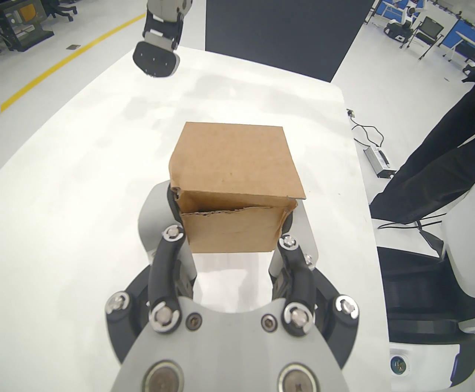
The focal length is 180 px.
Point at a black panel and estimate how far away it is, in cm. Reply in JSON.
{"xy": [274, 33], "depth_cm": 82.6}
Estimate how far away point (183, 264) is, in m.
0.083
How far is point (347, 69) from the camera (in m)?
2.382
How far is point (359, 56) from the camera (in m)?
2.772
